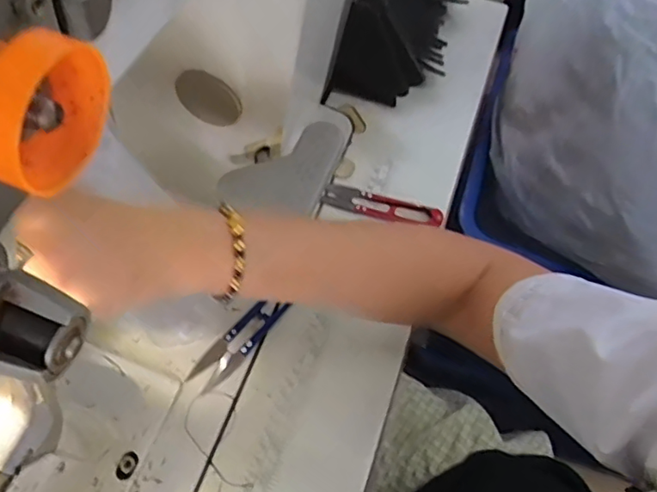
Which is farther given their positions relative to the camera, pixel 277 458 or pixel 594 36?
pixel 594 36

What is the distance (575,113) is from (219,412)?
0.418m

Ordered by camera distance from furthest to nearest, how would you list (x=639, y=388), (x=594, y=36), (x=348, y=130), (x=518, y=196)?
(x=518, y=196)
(x=348, y=130)
(x=594, y=36)
(x=639, y=388)

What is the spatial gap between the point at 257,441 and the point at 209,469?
0.124 ft

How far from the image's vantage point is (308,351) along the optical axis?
0.436 m

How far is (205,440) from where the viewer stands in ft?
1.308

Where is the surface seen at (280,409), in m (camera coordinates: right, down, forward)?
(-0.036, 0.123, 0.415)

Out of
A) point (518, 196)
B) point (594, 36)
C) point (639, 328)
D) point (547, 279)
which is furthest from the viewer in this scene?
point (518, 196)

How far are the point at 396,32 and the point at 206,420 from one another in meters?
0.375

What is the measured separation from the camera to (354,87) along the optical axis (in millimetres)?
577

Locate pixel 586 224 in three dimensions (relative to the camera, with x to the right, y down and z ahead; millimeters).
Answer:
(254, -21, 544)

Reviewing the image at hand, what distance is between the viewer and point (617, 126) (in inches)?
18.76

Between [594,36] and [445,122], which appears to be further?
[445,122]

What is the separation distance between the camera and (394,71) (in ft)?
1.736

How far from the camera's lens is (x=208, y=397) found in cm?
41.3

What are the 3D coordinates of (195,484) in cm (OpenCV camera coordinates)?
(-9.2, 16.6, 38.5)

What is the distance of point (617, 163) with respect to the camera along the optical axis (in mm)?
488

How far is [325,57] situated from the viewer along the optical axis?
512 millimetres

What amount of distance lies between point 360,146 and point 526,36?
0.242 meters

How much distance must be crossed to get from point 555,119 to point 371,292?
1.013 ft

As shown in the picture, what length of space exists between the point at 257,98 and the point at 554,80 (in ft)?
1.086

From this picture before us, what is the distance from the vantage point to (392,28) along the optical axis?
51.0 centimetres

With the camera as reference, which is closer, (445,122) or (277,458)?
(277,458)
